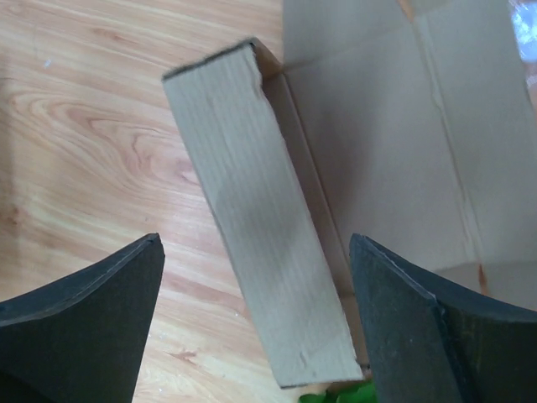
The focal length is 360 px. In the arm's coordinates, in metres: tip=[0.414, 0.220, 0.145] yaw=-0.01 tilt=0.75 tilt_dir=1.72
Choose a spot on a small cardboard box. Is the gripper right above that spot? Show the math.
Small cardboard box: at (371, 138)
Where the gripper would land: (254, 226)
Offset right in the picture ≈ 0.068 m
Offset up in the picture ≈ 0.045 m
Picture right, in the arm's axes = (cos(yaw), sin(yaw)) = (cos(-0.01), sin(-0.01)) = (1.000, -0.010)
Picture up, in the arm's axes = (-sin(yaw), cos(yaw)) = (0.010, 1.000)
Move = offset right × picture right + offset up × picture up = 0.068 × (1.000, -0.010) + 0.045 × (0.010, 1.000) = (0.068, 0.044) m
Target = tip + move = (0.414, 0.220) + (0.068, 0.044) = (0.482, 0.264) m
Length of the move = √(0.068² + 0.044²) = 0.081 m
Lined up (within 0.02 m)? 0.081 ≥ 0.02, so no
